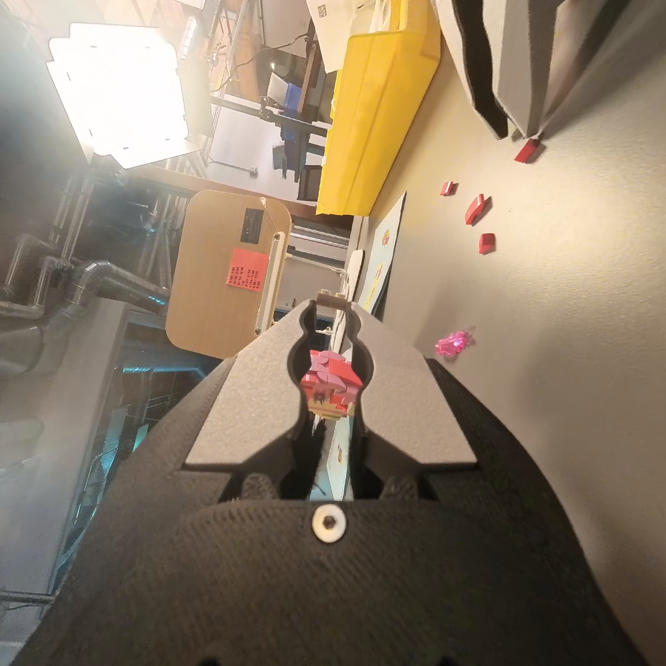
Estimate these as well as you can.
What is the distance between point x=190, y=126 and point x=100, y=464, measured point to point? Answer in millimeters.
3920 millimeters
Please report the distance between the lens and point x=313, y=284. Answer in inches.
173.1 inches
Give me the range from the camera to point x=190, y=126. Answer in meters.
0.834 meters
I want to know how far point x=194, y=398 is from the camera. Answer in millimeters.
80 millimeters
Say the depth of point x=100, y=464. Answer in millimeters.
3224 millimeters
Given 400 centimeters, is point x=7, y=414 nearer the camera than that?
yes
